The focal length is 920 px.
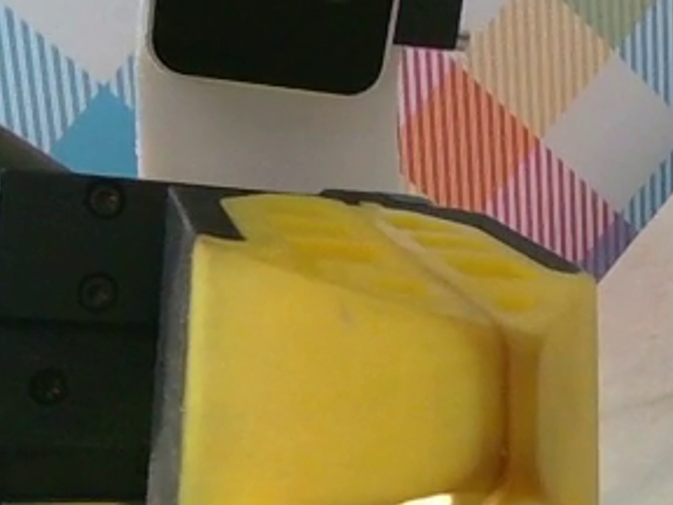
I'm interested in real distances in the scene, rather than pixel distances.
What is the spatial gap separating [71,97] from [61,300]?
0.513m

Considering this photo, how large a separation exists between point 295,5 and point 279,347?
8.2 centimetres

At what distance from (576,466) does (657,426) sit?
0.409m

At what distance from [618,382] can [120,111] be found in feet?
1.214

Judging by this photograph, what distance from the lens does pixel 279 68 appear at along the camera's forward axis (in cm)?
16.0

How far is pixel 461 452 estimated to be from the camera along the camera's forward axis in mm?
83

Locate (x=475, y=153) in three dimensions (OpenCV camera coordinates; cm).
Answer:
(10.3, -7.3, 67.1)

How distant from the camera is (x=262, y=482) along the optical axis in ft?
0.302

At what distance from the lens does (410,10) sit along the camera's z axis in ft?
0.544

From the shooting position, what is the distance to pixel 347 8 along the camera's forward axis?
0.159 metres

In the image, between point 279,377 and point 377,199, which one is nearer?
point 279,377

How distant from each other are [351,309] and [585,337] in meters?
0.026

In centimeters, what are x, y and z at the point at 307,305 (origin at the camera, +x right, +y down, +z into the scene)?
(-0.3, 0.5, 9.2)

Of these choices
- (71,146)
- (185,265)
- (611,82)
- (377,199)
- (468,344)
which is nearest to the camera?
(468,344)

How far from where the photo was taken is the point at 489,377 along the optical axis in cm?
8.3

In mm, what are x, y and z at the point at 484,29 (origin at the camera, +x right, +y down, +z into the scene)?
(108, -162, 656)

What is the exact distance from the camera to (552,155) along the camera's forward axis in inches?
26.72

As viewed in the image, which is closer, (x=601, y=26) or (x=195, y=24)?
(x=195, y=24)

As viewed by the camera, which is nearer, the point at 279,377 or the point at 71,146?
the point at 279,377

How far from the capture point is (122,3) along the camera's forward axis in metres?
0.621

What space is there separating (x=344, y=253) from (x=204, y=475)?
0.093 ft

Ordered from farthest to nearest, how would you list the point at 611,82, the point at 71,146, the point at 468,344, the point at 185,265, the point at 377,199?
the point at 611,82 > the point at 71,146 > the point at 377,199 > the point at 185,265 > the point at 468,344

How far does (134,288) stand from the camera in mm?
150
